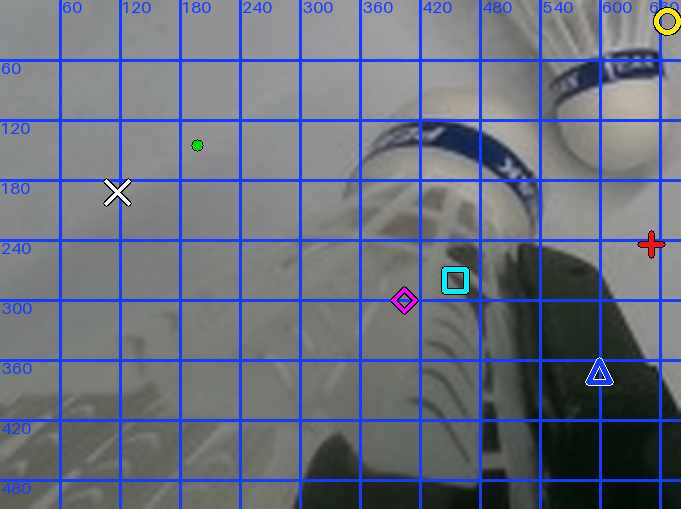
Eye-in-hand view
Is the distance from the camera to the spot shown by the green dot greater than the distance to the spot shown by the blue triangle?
Yep
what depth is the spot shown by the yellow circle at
22.8 centimeters
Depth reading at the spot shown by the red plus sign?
19.6 centimeters
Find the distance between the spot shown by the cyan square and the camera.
9.5 centimeters
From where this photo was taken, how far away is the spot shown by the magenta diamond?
9.2 centimeters
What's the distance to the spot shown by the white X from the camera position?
18.4 centimeters
